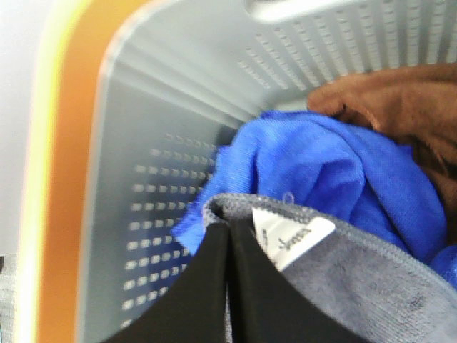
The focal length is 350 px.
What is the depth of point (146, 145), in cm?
19.5
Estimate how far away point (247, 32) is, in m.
0.188
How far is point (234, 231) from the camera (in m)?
0.108
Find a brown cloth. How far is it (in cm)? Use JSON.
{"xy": [407, 103], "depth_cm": 22.2}
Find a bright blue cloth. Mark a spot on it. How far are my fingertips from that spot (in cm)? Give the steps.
Where the fingertips would meet: pixel (226, 248), depth: about 12.1 cm
Bright blue cloth: pixel (341, 169), depth: about 20.7 cm
Forward = object depth - fingertip depth = 20.7 - 12.1 = 8.6 cm
Right of the fingertips: about 6.7 cm
Down from the fingertips: about -2.4 cm
Distance = sqrt(forward^2 + right^2 + down^2) = sqrt(8.6^2 + 6.7^2 + (-2.4)^2) = 11.2 cm
